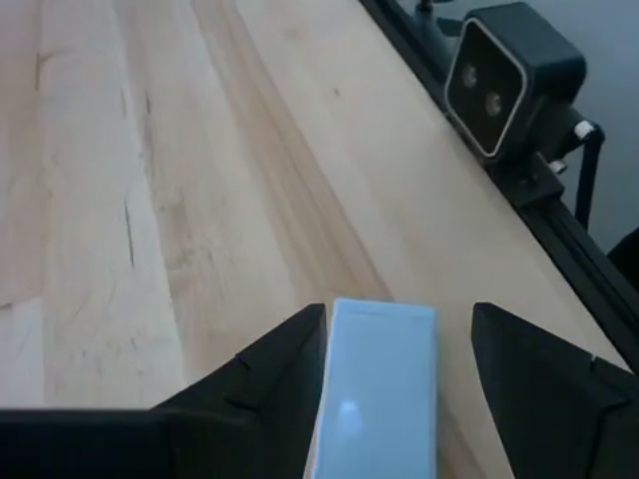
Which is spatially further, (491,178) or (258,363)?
(491,178)

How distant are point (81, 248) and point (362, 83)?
0.153 meters

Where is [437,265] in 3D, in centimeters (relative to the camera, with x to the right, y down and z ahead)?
(4.6, 1.0, 16.6)

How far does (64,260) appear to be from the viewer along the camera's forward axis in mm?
184

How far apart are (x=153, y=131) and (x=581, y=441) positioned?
0.714 feet

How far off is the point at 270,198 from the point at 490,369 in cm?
12.5

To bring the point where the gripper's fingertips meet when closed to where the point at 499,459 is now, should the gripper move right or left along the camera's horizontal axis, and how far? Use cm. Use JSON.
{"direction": "right", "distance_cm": 3.4}

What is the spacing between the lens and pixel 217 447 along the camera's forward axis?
0.046 meters

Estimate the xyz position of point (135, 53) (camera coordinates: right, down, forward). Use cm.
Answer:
(-10.4, -10.6, 25.7)

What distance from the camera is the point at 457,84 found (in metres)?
0.183

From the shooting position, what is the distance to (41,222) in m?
0.196

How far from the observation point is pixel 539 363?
7.0 centimetres

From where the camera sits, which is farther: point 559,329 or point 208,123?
point 208,123

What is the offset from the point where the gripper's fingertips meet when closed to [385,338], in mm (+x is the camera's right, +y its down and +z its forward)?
(0, 12, 29)

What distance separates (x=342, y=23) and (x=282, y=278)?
0.173 meters

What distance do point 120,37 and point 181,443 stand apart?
0.286 meters

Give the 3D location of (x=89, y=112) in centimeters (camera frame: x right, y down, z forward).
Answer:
(-11.6, -6.5, 23.2)

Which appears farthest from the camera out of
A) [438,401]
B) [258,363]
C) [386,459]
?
[438,401]

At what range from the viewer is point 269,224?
18.4 centimetres

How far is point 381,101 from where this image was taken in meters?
0.218

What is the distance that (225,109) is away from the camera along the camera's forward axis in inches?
8.85

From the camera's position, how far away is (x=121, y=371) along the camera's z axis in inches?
6.15

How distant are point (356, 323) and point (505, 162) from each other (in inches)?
3.78

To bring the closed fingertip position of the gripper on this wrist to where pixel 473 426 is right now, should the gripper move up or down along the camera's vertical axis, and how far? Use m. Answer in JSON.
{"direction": "down", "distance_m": 0.040}

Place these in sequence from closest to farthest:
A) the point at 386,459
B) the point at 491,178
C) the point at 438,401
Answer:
1. the point at 386,459
2. the point at 438,401
3. the point at 491,178

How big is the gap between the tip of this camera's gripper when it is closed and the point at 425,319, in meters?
0.034

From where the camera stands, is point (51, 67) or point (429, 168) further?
point (51, 67)
